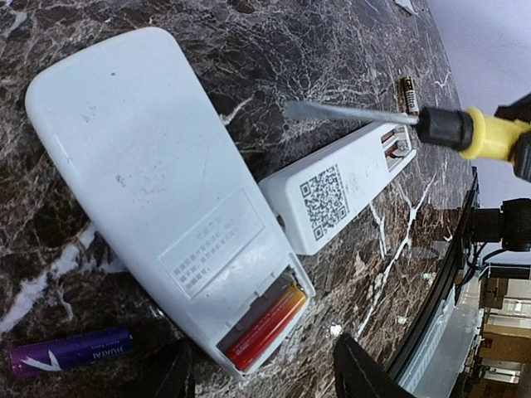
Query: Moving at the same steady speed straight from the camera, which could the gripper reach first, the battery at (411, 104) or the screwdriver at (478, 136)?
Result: The screwdriver
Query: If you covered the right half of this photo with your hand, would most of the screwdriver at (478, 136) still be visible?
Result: No
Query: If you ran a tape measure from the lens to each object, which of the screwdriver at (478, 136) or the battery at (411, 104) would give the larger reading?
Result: The battery
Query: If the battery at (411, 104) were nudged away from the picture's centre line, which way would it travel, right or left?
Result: Right
